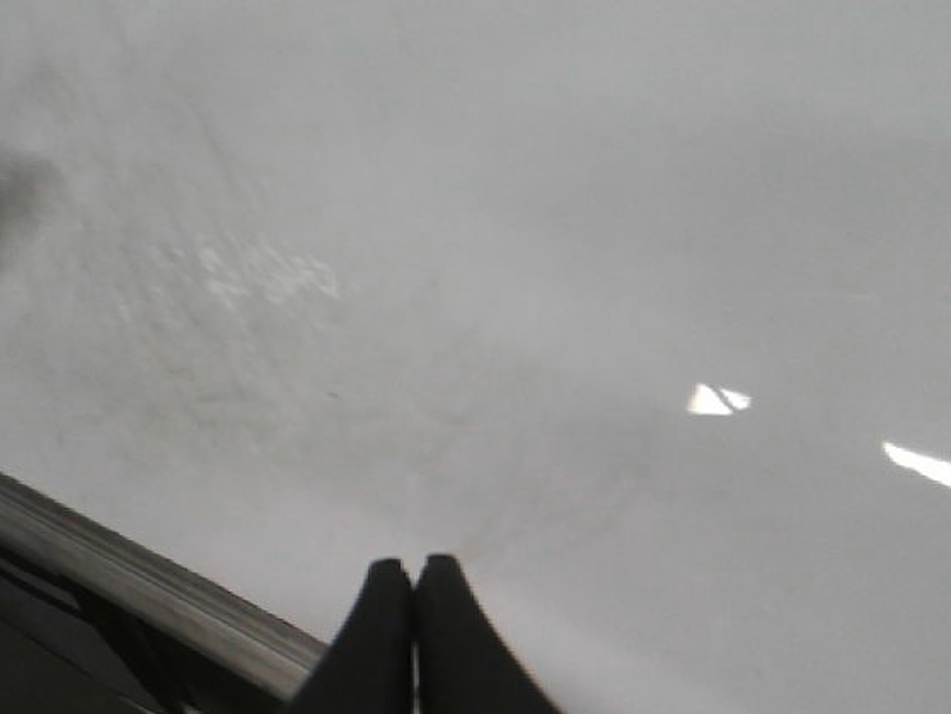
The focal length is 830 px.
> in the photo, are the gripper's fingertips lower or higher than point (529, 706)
In the photo, the gripper's fingertips appear higher than point (529, 706).
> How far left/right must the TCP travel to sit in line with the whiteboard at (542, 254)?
Best guess: 1.3 inches right.
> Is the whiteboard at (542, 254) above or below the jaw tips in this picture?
In the picture, the whiteboard at (542, 254) is above the jaw tips.
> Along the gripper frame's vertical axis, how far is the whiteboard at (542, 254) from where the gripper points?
Moving 1.2 inches up aligns it.
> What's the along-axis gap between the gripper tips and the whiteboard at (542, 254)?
Looks like 4.2 inches.
